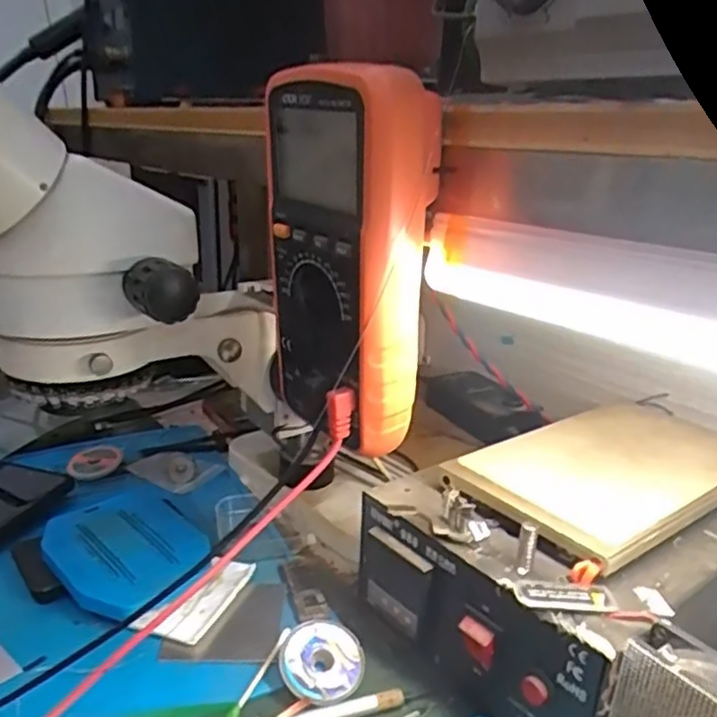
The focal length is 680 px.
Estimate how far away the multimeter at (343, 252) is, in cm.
33.0
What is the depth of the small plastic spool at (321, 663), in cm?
37.5
